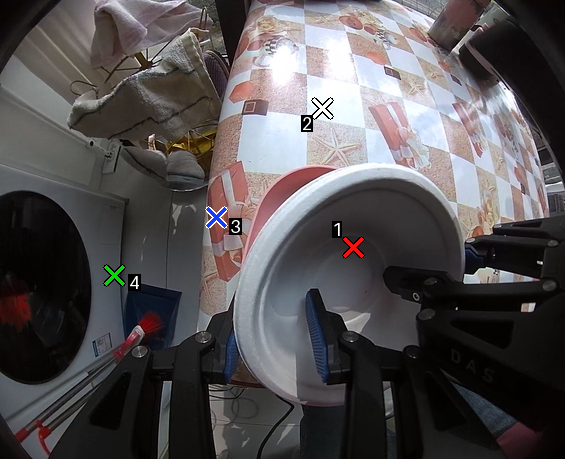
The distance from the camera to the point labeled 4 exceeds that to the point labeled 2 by 17 inches.
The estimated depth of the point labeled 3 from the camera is 7 inches.
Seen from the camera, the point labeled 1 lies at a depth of 5 inches.
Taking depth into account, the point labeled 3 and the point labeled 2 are 6 inches apart.
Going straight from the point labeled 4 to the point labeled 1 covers 32 inches.
